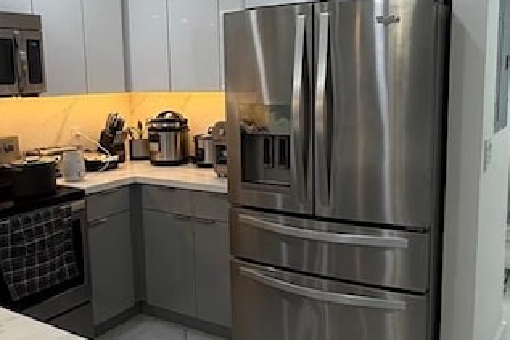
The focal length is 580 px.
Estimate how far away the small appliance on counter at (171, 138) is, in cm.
376.8
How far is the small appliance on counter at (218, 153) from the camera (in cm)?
352.7
